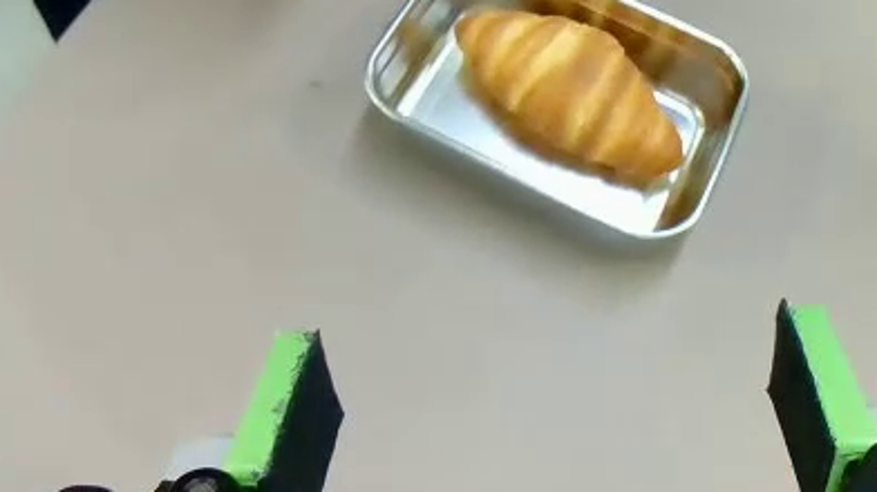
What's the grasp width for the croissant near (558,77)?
7.6 cm.
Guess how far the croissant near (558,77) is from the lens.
43.7 cm.
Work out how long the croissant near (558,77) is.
13.1 cm.
